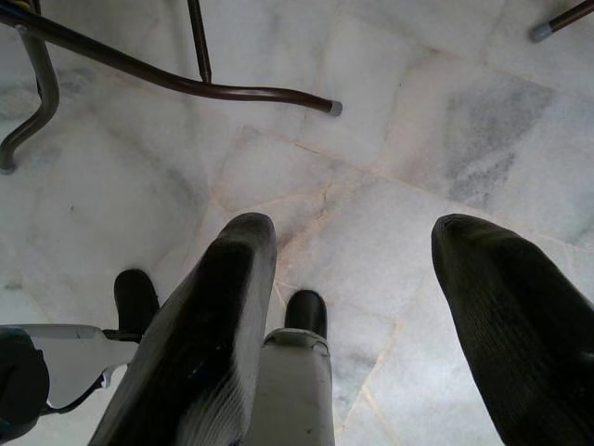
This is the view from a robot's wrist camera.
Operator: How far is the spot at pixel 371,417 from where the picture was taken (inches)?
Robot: Approx. 24.7 in
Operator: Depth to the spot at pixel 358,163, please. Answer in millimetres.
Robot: Approx. 673 mm
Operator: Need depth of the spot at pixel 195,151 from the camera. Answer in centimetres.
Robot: Approx. 70.0 cm
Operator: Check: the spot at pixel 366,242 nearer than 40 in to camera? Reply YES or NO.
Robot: YES
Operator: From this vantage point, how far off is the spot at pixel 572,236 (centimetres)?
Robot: Approx. 63.5 cm
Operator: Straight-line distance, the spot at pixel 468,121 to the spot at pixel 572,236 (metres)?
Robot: Approx. 0.264 m
